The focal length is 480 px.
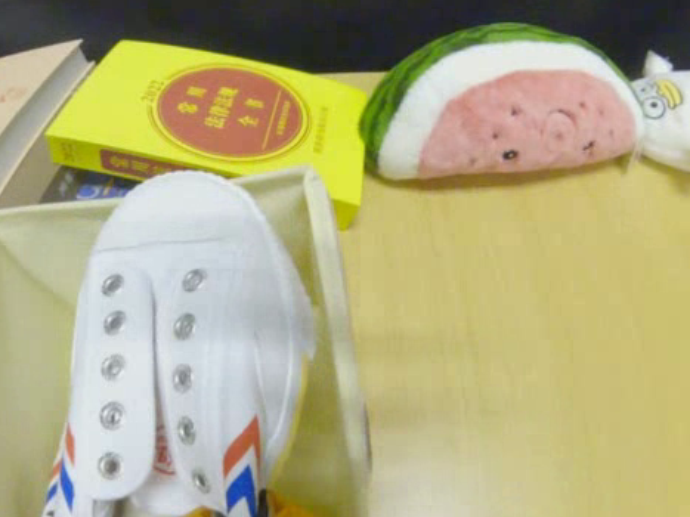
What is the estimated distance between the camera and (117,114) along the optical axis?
1.074ft

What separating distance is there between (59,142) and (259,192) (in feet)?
0.732

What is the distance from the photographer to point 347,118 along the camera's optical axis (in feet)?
1.320

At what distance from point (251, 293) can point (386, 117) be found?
279 millimetres

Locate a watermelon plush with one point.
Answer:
(501, 111)

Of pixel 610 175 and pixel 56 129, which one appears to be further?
pixel 610 175

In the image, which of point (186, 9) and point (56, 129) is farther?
point (186, 9)

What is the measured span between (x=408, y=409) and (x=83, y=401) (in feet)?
0.685

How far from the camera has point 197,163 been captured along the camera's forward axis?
32.4cm

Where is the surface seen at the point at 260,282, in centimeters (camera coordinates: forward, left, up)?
(13.8, 2.5, -0.8)

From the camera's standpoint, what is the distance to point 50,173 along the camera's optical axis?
355mm

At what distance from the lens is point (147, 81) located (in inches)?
14.06

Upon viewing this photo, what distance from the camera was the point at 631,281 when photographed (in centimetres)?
35.6

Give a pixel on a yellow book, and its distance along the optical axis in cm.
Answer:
(213,118), 35.3 cm

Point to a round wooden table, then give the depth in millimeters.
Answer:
(597,384), 296 millimeters

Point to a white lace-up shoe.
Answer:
(183,341)

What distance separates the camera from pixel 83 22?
462 millimetres

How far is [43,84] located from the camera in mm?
347

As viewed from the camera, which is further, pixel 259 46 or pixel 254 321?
pixel 259 46

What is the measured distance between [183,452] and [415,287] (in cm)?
24.4

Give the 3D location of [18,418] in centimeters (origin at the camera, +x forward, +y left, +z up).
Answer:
(19.9, 17.4, -9.9)
